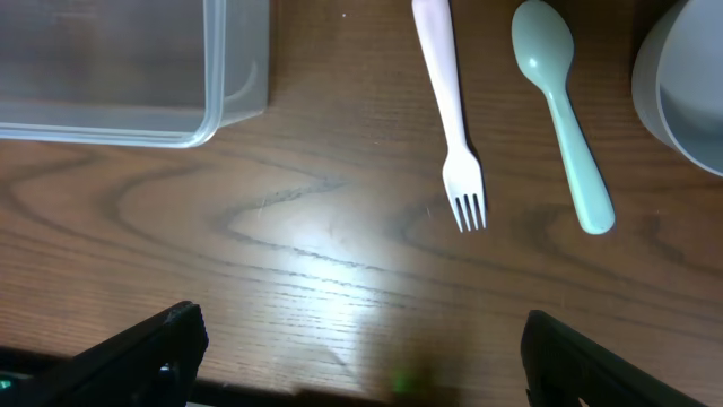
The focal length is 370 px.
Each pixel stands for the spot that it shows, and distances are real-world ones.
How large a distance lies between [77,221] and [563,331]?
361 mm

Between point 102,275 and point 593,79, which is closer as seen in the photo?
point 593,79

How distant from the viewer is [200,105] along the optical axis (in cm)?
26.4

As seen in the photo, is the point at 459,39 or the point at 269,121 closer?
the point at 459,39

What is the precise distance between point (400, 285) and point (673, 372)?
0.22 metres

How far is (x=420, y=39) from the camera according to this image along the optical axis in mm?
232

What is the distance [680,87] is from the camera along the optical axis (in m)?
0.23

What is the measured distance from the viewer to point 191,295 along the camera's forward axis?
311 millimetres

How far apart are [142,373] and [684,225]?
317 mm

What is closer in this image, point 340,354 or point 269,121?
point 269,121

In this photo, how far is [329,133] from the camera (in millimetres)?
260

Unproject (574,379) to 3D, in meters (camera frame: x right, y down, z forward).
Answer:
(0.043, 0.035, 0.072)

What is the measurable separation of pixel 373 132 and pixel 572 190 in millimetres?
141

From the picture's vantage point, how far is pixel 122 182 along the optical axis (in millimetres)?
290

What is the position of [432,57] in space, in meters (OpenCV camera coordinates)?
(0.047, -0.092, 0.232)

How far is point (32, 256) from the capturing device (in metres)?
0.32

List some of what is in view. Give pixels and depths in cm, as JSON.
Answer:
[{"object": "pink fork", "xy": [449, 113], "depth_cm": 24.0}, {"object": "green spoon", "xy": [562, 107], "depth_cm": 23.3}]

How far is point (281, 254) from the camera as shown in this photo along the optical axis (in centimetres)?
29.0
